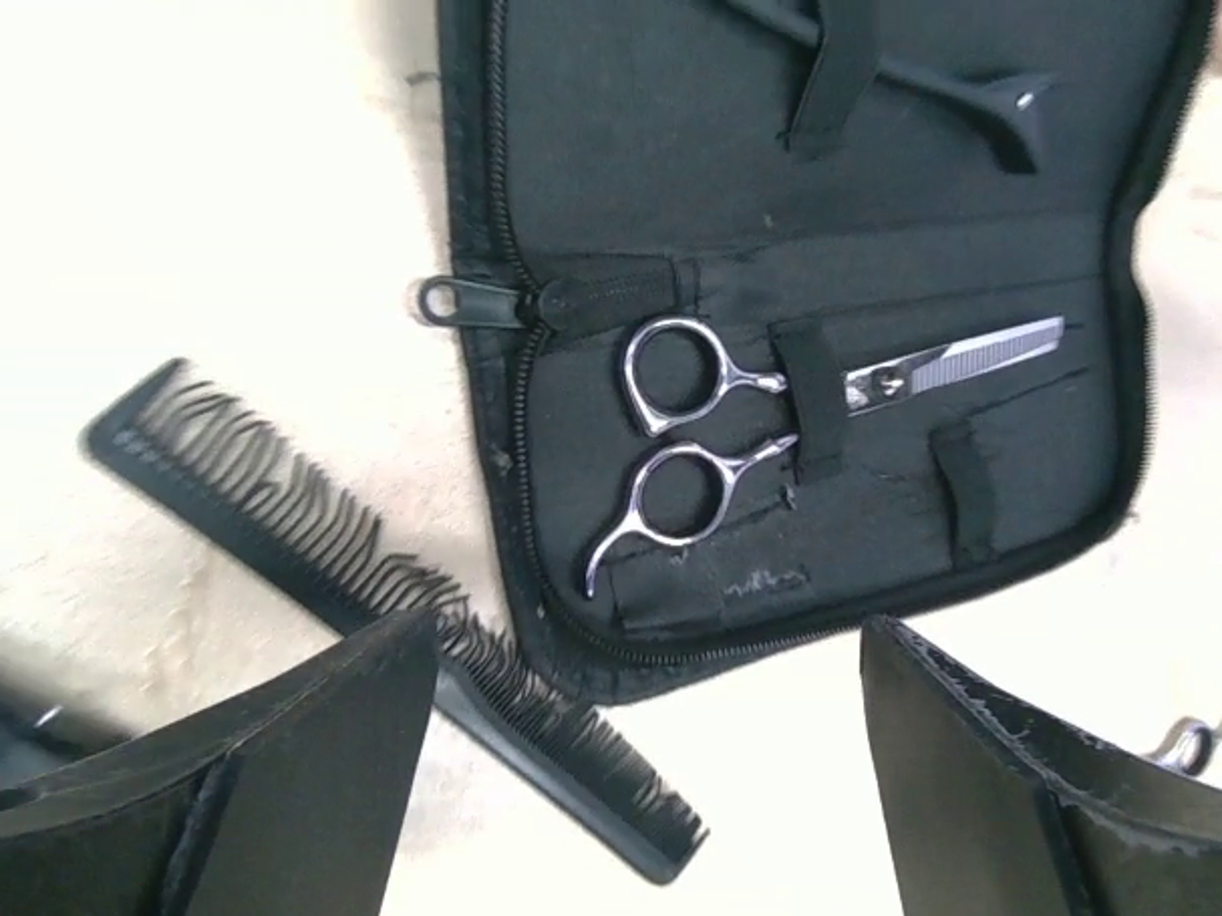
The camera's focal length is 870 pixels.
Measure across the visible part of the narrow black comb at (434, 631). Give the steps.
Actual span ≈ 17.1 cm
Opposite edges: (125, 397), (706, 838)
Span in the image = √((706 - 125)² + (838 - 397)²) = 729 px
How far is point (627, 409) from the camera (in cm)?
20.1
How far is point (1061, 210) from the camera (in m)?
0.257
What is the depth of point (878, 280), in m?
0.232
